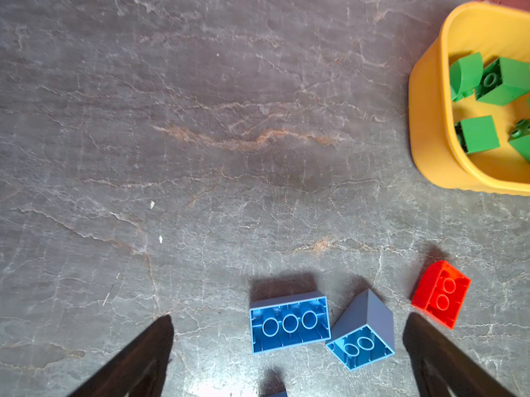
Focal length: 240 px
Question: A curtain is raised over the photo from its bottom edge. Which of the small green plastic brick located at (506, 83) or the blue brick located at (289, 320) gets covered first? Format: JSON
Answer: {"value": "the blue brick"}

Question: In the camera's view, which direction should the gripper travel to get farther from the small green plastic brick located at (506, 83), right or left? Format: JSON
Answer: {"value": "left"}

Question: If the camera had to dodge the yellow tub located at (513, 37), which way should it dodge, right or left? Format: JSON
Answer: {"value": "left"}

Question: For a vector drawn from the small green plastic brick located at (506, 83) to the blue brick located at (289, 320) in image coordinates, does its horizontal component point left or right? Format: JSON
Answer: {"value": "left"}

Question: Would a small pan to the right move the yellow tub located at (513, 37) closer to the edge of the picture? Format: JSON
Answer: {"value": "no"}

